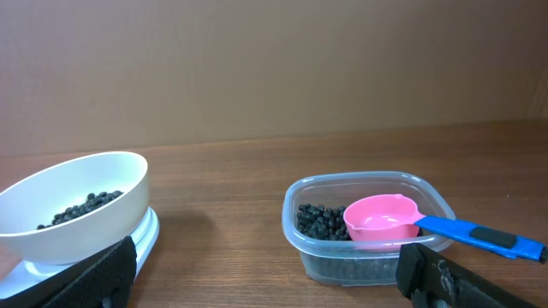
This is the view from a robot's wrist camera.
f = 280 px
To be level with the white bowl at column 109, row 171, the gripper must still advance 27.5 centimeters.
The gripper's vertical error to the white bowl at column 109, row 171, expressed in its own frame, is 11.7 centimeters down.
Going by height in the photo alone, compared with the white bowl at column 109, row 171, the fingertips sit lower.
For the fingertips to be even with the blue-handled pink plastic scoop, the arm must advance 16.8 centimeters.
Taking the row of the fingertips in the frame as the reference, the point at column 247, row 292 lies below it.
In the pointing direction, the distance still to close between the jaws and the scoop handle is 8.6 centimeters.
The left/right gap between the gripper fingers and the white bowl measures 23.4 centimeters left.
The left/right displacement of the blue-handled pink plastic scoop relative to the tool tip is 11.8 centimeters right.
